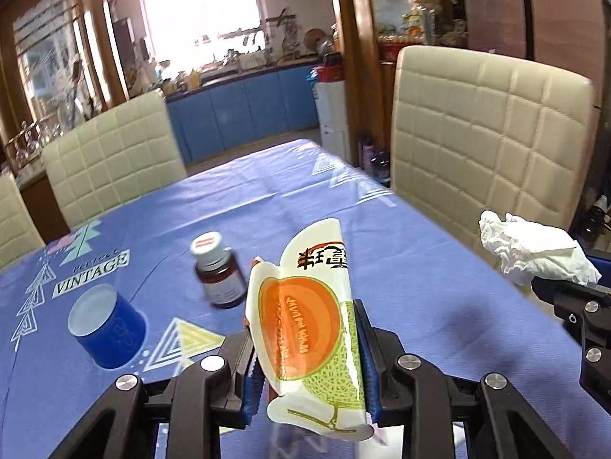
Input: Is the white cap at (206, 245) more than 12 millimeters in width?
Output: yep
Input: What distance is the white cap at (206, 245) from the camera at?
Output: 251 millimeters
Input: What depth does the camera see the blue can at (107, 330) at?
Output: 214 millimeters
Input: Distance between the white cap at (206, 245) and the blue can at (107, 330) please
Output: 131 millimeters
